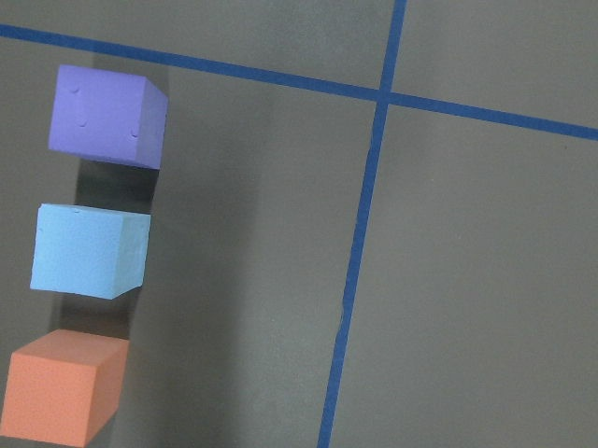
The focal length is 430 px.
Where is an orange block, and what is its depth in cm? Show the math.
Position in the image: (65, 375)
Edge pixels: (8, 378), (119, 396)
Size in pixels = √((119 − 8)² + (396 − 378)²) = 112 px
Actual size ≈ 8.7 cm
Depth = focal length × actual size / size in pixels = 430 × 8.7 / 112 = 33.4 cm
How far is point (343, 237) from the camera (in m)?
0.374
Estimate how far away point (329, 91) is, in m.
0.370
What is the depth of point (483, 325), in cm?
38.1
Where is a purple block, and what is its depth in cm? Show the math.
Position in the image: (108, 116)
Edge pixels: (54, 109), (165, 124)
Size in pixels = √((165 − 54)² + (124 − 109)²) = 112 px
Actual size ≈ 8.1 cm
Depth = focal length × actual size / size in pixels = 430 × 8.1 / 112 = 31.1 cm
